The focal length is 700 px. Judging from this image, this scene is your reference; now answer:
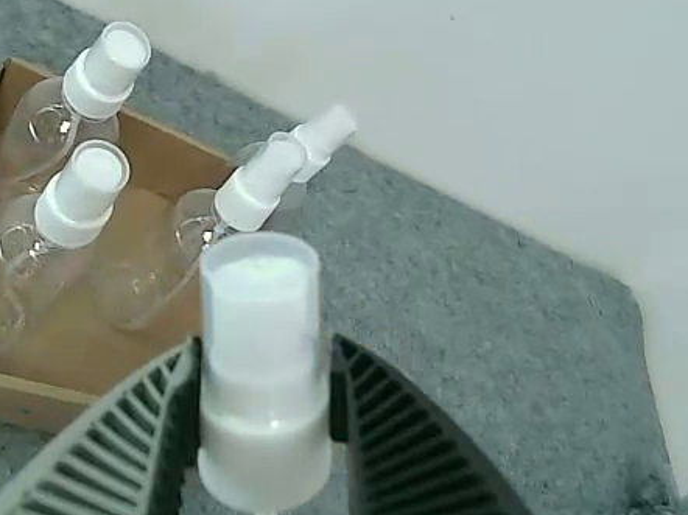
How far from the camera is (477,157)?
56.3 centimetres

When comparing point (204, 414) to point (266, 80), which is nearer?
point (204, 414)

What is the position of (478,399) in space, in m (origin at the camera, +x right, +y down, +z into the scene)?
(0.099, 0.105, 0.522)

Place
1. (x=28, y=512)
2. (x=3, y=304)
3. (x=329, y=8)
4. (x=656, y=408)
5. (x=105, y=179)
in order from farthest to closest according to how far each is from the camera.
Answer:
1. (x=656, y=408)
2. (x=329, y=8)
3. (x=3, y=304)
4. (x=105, y=179)
5. (x=28, y=512)

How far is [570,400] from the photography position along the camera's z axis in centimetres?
61.0

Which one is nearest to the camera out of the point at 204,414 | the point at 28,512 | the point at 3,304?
the point at 28,512

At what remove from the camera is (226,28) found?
44.9cm

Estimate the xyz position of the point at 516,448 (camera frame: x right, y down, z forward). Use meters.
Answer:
(0.127, 0.142, 0.526)

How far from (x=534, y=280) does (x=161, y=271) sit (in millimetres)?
386

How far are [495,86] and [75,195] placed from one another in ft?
1.156

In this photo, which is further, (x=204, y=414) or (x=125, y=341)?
(x=125, y=341)

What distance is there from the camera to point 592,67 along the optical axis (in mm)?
493

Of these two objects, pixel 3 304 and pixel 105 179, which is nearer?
pixel 105 179

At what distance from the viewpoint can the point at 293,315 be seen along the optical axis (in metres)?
0.112

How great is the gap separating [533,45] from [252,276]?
414mm

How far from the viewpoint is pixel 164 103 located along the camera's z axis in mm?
457

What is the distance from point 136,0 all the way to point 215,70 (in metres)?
0.068

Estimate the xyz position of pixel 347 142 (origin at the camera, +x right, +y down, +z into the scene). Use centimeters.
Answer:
(0.3, -8.8, 54.0)

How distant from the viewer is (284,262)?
11.5 cm

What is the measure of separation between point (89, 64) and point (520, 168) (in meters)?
0.391

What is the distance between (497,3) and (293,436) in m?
0.390

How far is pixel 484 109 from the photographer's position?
1.710 feet

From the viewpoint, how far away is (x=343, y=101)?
50.5 cm
